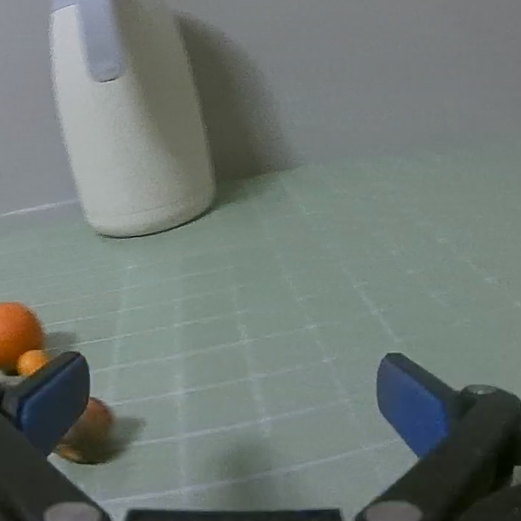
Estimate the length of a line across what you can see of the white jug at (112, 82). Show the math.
Real span ≈ 12.1 cm
Edge pixels: (55, 96), (188, 66)
Apparent span = √((188 − 55)² + (96 − 66)²) = 136 px
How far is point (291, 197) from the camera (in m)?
0.512
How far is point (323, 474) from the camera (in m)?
0.194
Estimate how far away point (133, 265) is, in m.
0.426
